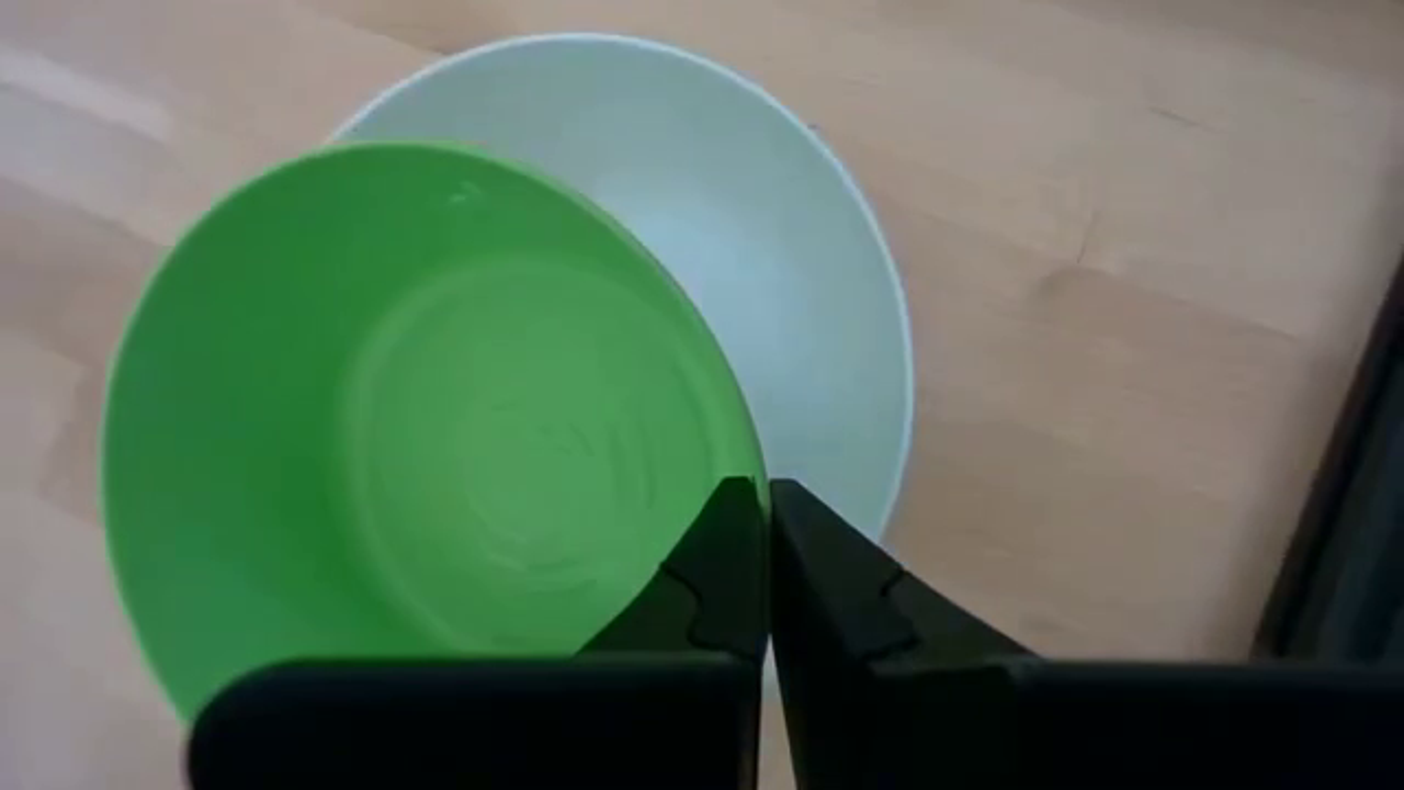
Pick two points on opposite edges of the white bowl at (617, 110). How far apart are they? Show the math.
True size ≈ 13.3 cm
Edges: (469, 51), (911, 394)
Apparent size = √((911 - 469)² + (394 - 51)²) = 559 px
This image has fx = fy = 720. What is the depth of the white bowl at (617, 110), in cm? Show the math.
Depth = focal length × true size / apparent size = 720 × 13.3 / 559 = 17.1 cm
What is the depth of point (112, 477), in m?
0.12
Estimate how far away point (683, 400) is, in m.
0.13
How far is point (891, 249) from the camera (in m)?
0.21
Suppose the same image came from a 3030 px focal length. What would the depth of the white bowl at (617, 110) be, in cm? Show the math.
Depth = focal length × true size / apparent size = 3030 × 13.3 / 559 = 72.1 cm
